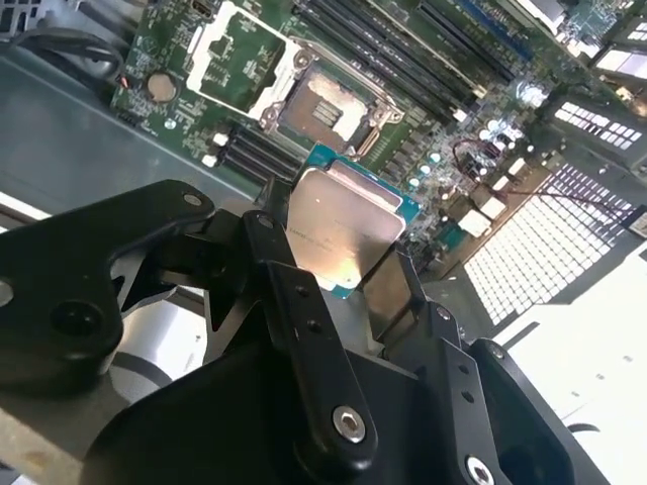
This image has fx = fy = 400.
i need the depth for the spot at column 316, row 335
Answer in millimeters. 77 millimeters
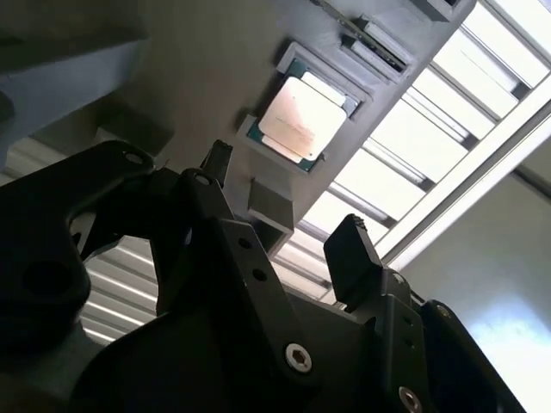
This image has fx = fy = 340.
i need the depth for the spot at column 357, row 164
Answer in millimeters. 239 millimeters
